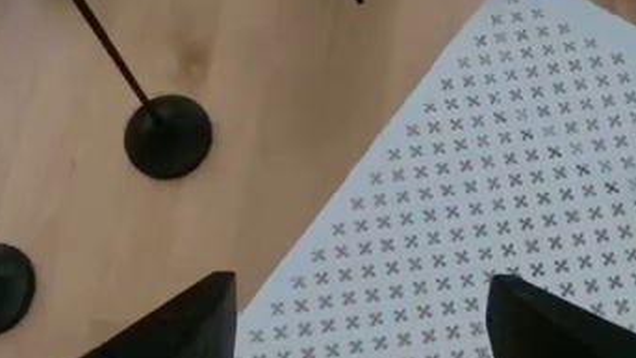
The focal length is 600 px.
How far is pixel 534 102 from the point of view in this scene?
31.0 centimetres

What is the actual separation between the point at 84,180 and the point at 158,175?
59 millimetres

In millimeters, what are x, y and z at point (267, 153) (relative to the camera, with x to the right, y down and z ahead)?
(-38, -19, 455)

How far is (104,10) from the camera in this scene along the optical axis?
1.658ft

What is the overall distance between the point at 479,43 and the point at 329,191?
16.4 centimetres

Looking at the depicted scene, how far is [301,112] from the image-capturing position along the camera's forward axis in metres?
0.465

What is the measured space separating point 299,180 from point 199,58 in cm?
13.3

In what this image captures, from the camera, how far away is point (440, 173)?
0.986ft

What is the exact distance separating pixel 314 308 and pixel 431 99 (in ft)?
0.403

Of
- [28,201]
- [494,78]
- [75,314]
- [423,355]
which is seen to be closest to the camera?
[423,355]

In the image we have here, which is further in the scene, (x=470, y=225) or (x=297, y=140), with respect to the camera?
(x=297, y=140)

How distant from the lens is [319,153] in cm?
45.3

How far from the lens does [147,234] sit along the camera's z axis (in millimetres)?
439

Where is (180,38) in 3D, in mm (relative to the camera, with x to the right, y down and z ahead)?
(-112, -114, 492)

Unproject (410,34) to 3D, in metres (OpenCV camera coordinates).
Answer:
(0.073, -0.114, 0.481)

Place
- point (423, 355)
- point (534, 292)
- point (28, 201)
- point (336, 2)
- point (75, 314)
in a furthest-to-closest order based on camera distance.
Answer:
point (336, 2) → point (28, 201) → point (75, 314) → point (423, 355) → point (534, 292)

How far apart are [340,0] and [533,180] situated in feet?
0.856

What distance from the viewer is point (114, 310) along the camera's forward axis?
42.2 cm

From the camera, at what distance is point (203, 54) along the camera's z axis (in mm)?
486

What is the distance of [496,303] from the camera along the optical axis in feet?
0.339

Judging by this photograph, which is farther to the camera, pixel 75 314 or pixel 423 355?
pixel 75 314

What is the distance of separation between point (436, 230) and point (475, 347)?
0.057m
